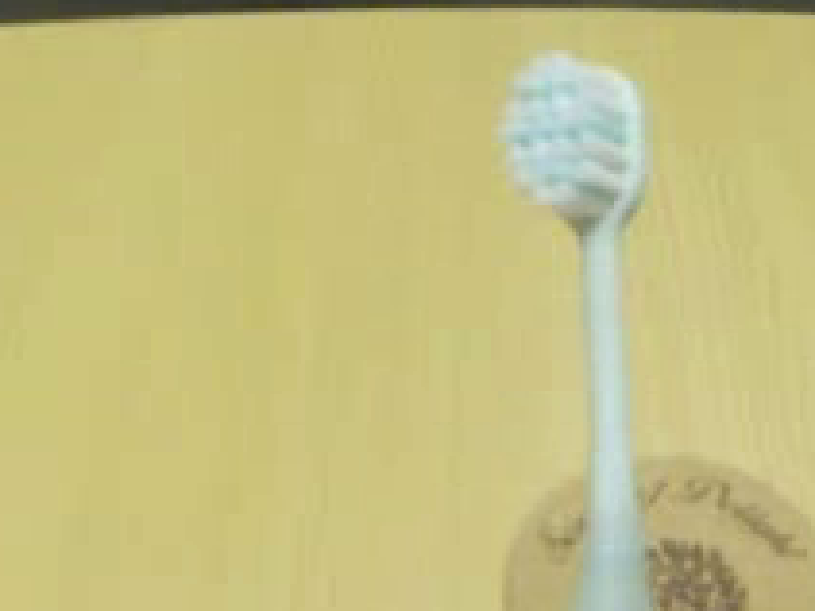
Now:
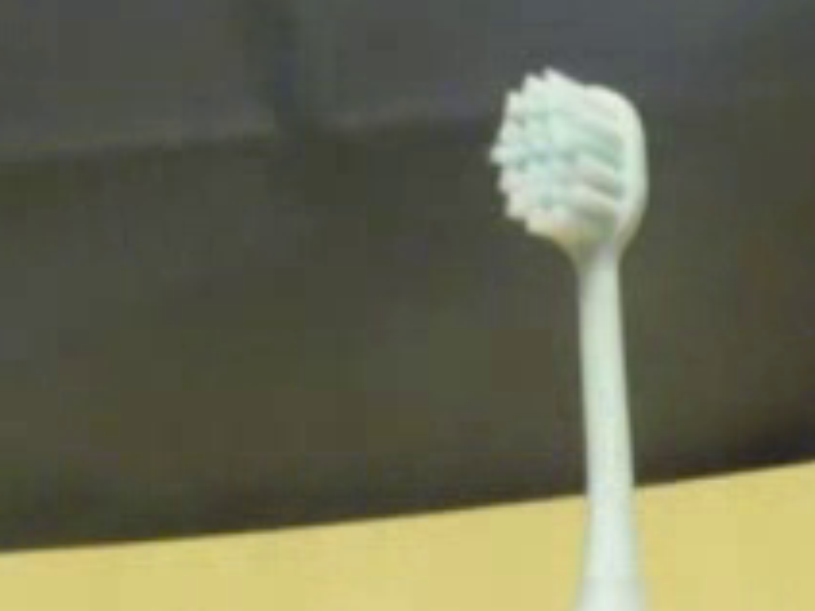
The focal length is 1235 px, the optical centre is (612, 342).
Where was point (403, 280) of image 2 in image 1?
out of view
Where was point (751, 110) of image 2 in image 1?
out of view
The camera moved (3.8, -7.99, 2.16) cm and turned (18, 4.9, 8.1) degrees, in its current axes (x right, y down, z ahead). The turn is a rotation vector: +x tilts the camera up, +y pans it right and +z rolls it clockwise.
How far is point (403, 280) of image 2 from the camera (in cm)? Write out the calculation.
Same point in image 1: out of view, so can't triangulate
Depth by eye ~ 69.8 cm
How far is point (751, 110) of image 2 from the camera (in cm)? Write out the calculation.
Same point in image 1: out of view, so can't triangulate
Depth by eye ~ 68.7 cm
